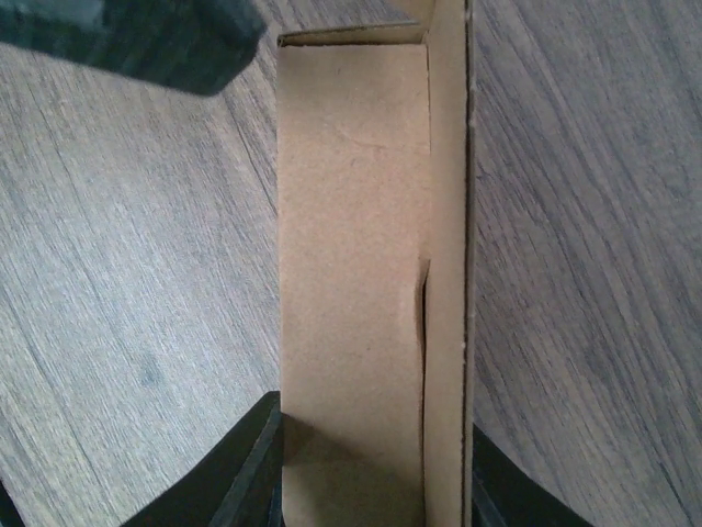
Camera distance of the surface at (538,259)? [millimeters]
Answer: 220 mm
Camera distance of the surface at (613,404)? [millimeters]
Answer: 221 mm
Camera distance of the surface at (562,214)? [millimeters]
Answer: 220 mm
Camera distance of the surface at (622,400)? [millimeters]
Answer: 221 mm
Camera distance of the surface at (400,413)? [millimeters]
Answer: 80 mm
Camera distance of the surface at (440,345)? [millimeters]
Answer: 70 mm
